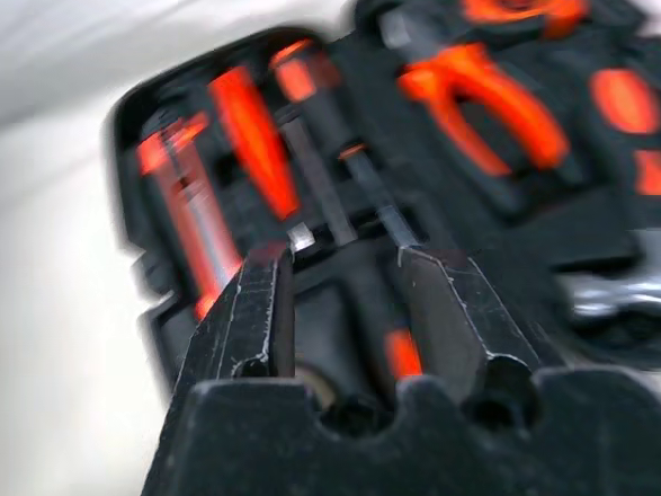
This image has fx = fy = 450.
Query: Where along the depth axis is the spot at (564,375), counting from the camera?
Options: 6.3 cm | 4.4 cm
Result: 6.3 cm
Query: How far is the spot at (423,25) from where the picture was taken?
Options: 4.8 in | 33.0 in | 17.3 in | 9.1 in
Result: 9.1 in
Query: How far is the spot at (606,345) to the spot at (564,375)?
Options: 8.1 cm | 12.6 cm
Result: 12.6 cm
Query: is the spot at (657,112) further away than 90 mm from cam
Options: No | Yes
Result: Yes
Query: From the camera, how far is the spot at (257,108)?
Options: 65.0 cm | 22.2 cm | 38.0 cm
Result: 22.2 cm
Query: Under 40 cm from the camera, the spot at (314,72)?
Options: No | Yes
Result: Yes
